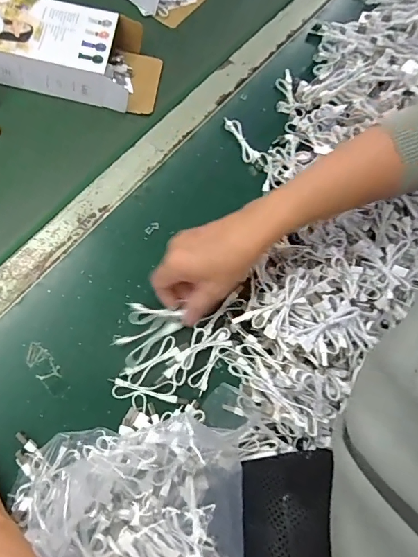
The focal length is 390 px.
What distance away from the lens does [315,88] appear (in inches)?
21.68

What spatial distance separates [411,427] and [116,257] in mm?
293

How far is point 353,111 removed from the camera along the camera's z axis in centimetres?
50.7

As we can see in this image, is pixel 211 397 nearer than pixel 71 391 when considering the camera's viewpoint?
No

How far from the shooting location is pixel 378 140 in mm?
370

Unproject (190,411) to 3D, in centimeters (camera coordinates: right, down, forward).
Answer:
(-2.6, 12.9, 38.5)

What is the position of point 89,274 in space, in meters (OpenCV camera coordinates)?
(-0.137, -0.004, 0.407)

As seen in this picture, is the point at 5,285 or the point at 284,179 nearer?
the point at 5,285

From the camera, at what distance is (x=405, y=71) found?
54.6 centimetres

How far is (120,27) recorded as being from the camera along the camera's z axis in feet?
1.603

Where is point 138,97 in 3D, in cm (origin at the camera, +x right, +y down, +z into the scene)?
(-10.1, -24.0, 50.6)

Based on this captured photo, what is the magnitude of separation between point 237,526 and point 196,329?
0.581 feet

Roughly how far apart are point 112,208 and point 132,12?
1.090ft

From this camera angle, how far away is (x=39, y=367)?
365 millimetres

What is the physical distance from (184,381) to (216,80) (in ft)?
1.316

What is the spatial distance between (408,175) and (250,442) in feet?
0.903

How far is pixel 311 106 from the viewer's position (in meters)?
0.553

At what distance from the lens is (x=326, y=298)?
16.39 inches

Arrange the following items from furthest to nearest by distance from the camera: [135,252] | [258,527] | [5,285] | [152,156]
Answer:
[152,156] → [135,252] → [5,285] → [258,527]

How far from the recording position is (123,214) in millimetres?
436

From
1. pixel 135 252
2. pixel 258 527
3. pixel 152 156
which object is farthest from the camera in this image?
pixel 152 156

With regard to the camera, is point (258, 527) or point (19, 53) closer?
point (258, 527)
